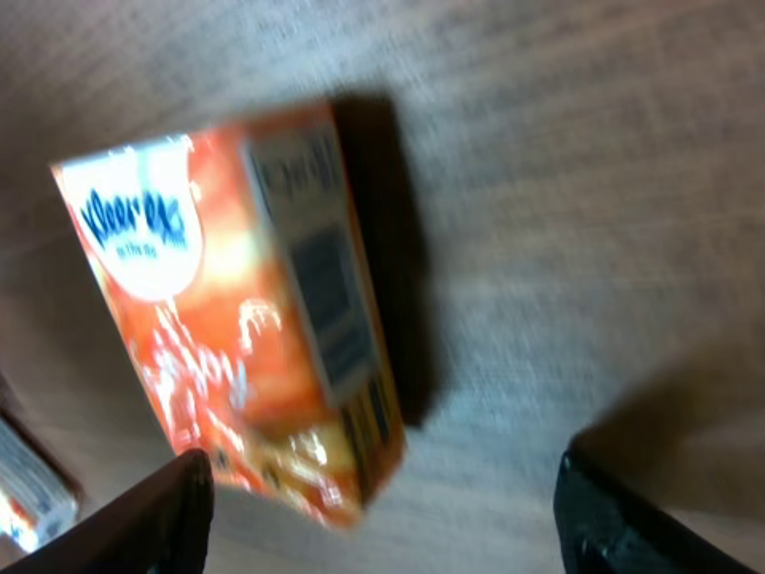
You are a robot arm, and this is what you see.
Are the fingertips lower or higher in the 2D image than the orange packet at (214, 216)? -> Lower.
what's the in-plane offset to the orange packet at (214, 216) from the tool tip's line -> Left 2.5 cm and up 4.8 cm.
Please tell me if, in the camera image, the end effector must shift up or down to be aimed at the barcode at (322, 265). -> Up.
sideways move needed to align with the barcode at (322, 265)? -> Left 1.0 cm.
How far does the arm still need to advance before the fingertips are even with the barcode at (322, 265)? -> 0.7 cm.
